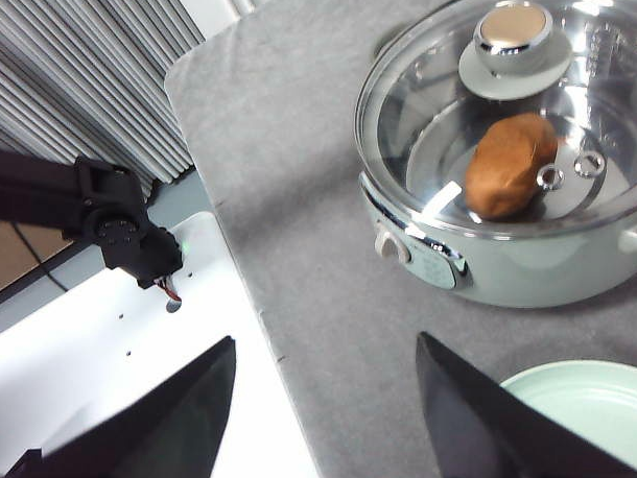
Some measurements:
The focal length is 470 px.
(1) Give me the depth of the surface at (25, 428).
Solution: The depth is 52.0 centimetres.
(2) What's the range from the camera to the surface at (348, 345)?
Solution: Depth: 43.7 centimetres.
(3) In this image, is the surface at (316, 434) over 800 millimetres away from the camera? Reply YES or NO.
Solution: NO
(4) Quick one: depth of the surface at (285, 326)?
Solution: 47.0 centimetres from the camera.
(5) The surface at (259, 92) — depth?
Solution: Close to 66.1 centimetres.
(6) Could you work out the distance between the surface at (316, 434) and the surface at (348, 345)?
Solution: Roughly 8.0 centimetres.
